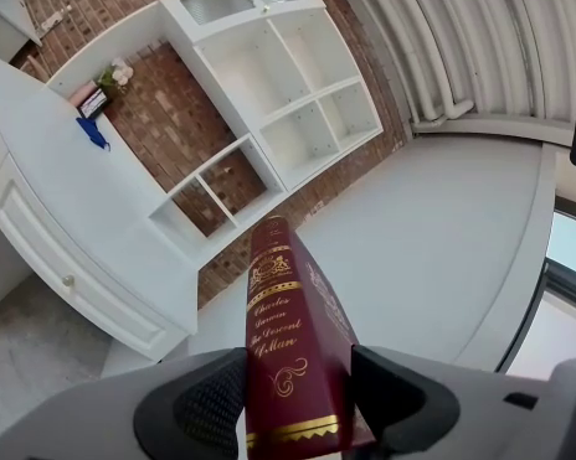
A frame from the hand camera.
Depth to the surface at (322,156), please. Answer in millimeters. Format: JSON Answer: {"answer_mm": 886}
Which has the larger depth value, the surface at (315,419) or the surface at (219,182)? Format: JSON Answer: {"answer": "surface at (219,182)"}
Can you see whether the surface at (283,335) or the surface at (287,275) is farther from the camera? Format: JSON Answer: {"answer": "surface at (287,275)"}
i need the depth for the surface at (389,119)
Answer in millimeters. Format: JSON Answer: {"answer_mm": 1260}
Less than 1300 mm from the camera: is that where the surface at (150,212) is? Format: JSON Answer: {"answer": true}
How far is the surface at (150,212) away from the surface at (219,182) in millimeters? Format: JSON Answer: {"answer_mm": 409}
